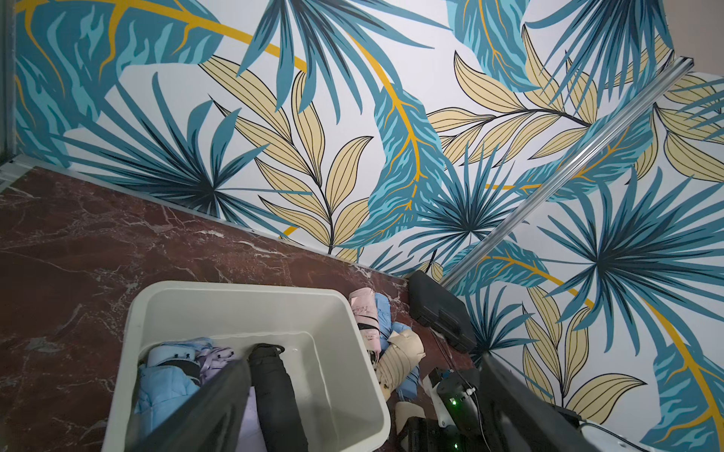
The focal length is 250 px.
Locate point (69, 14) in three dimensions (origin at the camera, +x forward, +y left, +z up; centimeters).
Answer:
(37.4, 43.0, 29.1)

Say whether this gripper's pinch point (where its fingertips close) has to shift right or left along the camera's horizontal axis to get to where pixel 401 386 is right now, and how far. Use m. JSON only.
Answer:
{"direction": "right", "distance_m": 0.087}

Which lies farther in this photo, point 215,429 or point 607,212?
point 607,212

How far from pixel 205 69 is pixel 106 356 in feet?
1.449

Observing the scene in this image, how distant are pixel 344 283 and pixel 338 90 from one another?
46.0 cm

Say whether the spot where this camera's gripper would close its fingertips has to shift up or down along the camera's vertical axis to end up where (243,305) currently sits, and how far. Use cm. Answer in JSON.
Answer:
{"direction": "down", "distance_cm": 5.7}

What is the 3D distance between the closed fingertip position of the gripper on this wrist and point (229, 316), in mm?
342

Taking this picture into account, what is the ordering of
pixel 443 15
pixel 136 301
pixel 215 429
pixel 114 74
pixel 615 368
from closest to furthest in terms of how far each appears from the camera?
pixel 215 429, pixel 136 301, pixel 114 74, pixel 443 15, pixel 615 368

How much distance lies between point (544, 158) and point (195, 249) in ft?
3.253

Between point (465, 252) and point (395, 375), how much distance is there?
0.604 m

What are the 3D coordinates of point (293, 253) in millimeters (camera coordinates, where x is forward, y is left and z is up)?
(681, 181, -72)

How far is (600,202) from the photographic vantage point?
2.425ft

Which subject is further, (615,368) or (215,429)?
(615,368)

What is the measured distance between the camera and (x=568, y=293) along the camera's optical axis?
0.735 metres

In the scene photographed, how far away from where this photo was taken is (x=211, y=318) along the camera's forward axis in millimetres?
354

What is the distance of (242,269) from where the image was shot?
21.55 inches

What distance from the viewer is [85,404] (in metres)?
0.292

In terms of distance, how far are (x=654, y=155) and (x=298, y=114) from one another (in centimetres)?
92.9

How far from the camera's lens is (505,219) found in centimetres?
93.3

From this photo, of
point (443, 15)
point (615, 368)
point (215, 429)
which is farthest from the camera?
point (615, 368)

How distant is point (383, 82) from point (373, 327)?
515mm

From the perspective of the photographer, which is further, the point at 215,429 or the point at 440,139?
the point at 440,139

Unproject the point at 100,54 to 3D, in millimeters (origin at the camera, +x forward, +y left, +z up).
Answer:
(406, 420, 257)

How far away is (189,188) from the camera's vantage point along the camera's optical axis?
567 mm

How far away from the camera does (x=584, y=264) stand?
0.727 m

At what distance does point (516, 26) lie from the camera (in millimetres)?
551

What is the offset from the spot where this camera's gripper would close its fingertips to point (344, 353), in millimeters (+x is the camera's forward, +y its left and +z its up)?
(323, 27, -147)
